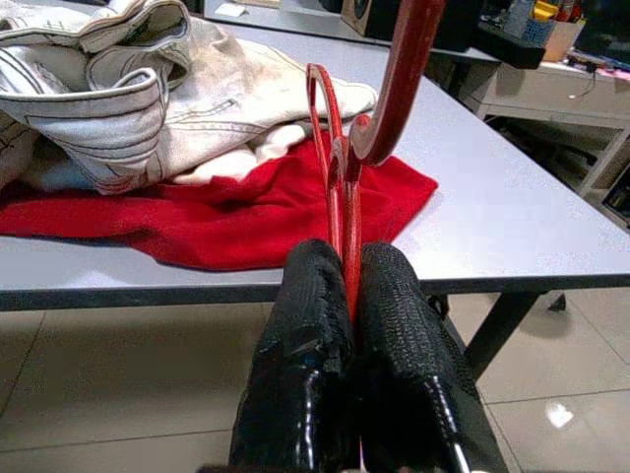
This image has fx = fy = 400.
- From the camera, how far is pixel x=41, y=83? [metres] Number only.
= 0.204
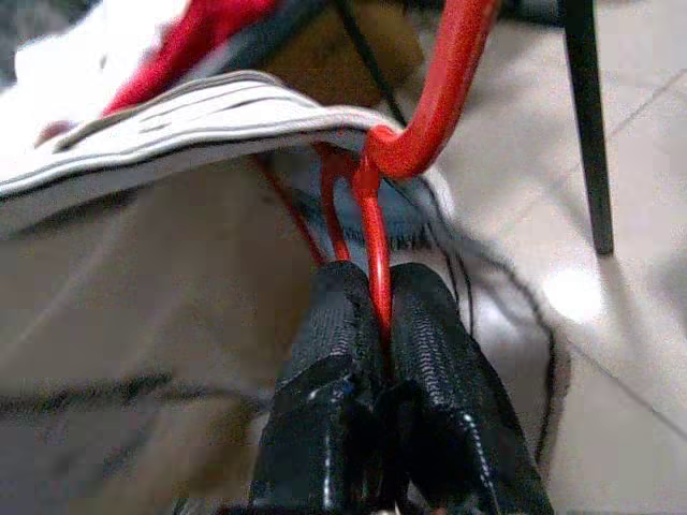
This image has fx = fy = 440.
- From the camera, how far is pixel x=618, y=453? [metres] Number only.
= 0.634
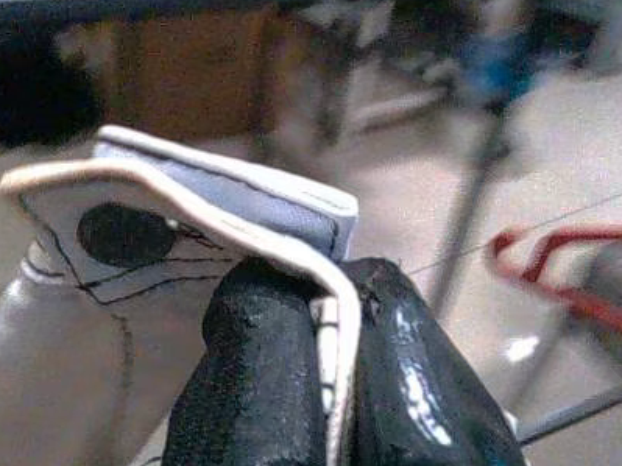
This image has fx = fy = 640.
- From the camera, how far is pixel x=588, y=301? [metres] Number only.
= 0.831
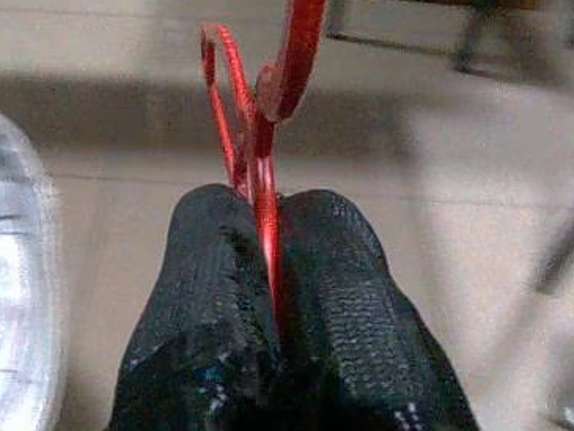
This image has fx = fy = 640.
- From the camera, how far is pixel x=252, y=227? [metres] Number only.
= 0.077
